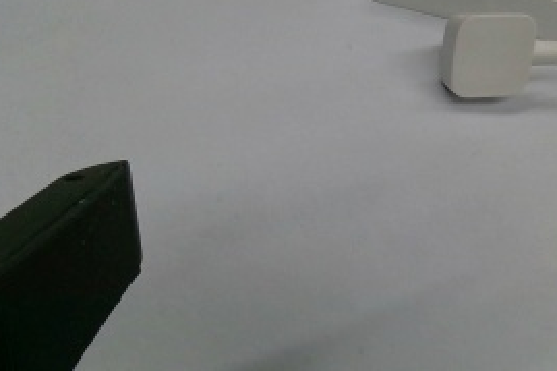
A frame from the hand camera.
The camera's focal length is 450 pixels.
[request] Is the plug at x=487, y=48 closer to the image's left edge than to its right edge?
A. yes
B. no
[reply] B.
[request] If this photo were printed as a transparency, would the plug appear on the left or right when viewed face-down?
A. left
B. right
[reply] A.
